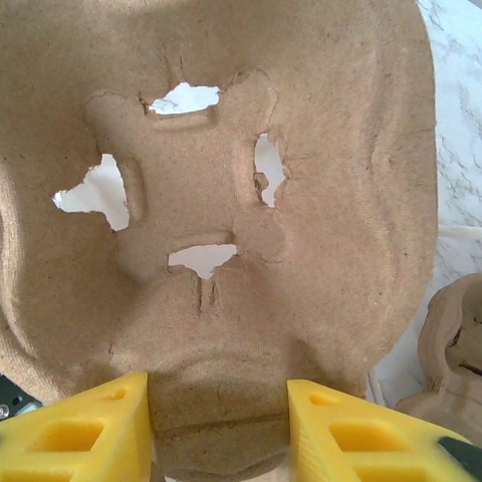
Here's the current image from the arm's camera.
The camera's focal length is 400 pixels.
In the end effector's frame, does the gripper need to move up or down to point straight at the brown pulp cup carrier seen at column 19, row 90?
up
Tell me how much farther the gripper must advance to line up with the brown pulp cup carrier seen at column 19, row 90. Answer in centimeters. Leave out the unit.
2.6
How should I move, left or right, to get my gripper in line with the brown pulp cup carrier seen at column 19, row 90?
left
